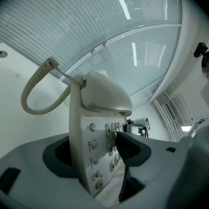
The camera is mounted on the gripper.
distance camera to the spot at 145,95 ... 1.63 m
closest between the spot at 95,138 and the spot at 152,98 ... the spot at 95,138
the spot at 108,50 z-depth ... 0.36 m
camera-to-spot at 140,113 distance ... 2.96 m
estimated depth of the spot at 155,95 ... 2.26 m
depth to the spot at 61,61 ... 0.28 m
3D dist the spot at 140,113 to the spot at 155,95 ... 1.14 m
